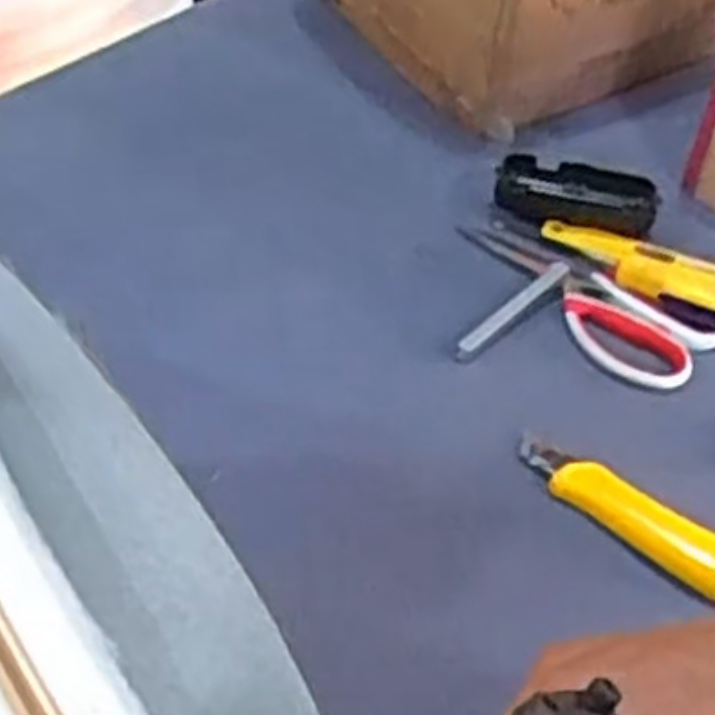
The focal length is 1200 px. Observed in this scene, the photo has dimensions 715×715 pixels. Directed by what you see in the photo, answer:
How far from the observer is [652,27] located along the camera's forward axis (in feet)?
3.14

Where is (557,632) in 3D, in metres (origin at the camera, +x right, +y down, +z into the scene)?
(0.105, 0.145, 0.624)

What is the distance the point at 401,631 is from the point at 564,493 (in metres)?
0.14

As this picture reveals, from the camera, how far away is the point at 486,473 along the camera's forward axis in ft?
2.31

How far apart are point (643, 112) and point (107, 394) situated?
0.65 metres

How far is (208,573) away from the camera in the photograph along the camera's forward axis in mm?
398

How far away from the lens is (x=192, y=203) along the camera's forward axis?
845mm

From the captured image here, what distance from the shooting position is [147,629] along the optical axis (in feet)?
1.31

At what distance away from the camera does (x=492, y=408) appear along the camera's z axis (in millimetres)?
740

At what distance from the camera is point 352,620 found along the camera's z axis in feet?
2.03

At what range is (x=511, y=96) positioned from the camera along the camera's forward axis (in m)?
0.92

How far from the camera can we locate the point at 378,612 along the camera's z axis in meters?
0.63

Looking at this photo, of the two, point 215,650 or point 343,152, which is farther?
point 343,152

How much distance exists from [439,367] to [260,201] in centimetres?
18.5

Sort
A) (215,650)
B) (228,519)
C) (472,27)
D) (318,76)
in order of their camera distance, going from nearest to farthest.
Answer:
(215,650) → (228,519) → (472,27) → (318,76)

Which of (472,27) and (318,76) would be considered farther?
(318,76)

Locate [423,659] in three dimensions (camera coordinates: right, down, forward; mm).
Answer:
(34, 155, 605)

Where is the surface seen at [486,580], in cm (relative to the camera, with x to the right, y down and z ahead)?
(7.0, 12.1, 64.8)

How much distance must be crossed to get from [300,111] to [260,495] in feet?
1.19

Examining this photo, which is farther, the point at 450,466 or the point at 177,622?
the point at 450,466

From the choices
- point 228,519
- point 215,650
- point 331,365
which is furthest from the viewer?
point 331,365

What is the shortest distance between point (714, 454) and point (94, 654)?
1.491 ft

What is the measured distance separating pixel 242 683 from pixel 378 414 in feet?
1.18
